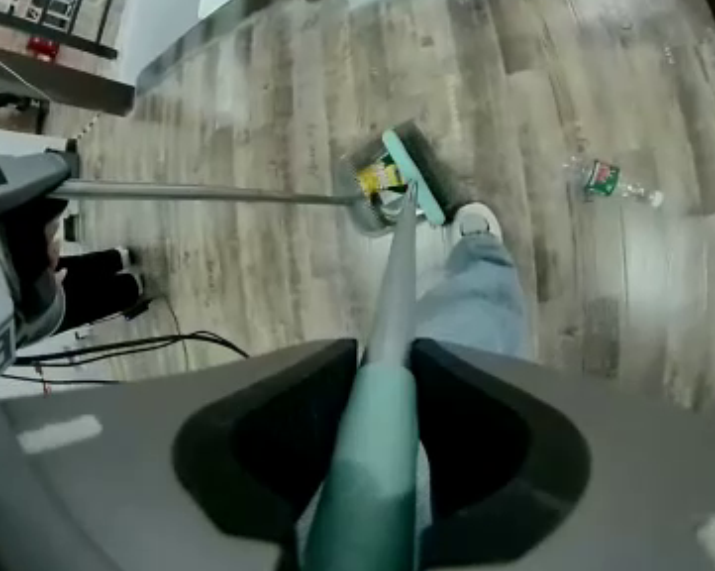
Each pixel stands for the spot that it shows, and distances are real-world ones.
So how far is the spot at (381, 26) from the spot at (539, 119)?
537 mm
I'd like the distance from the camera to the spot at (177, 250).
1304 mm
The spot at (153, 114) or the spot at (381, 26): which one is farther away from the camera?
The spot at (153, 114)
